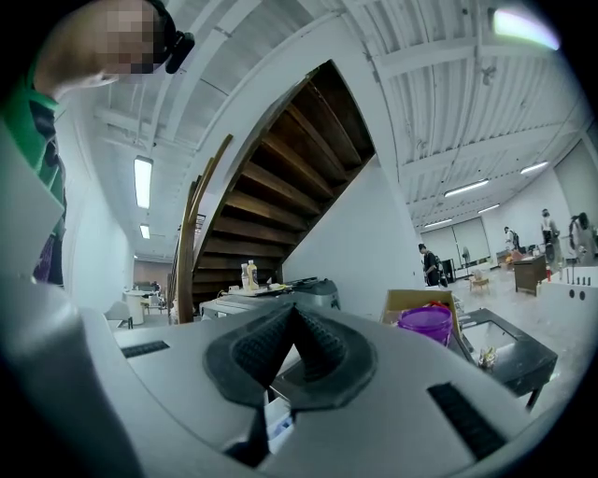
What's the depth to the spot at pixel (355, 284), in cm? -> About 155.3 cm.
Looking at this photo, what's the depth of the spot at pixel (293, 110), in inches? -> Depth: 34.5 in.
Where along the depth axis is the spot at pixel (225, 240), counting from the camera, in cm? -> Maybe 154.2 cm.
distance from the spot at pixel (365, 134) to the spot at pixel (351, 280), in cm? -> It comes to 175.8 cm.
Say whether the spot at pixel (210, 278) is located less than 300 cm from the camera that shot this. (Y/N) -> Y
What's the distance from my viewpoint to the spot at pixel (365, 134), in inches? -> It's about 54.0 in away.
